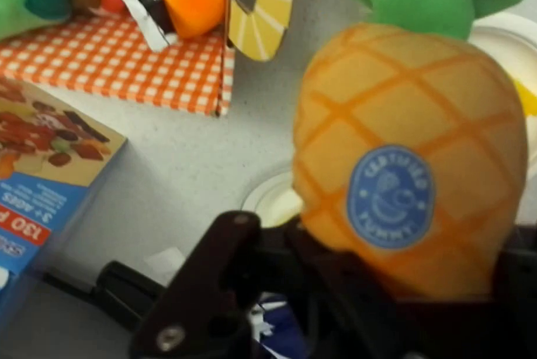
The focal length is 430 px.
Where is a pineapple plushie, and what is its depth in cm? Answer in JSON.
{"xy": [426, 131], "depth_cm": 10.5}
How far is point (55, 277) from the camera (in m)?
0.521
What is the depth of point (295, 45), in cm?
33.6
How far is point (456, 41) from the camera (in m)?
0.119
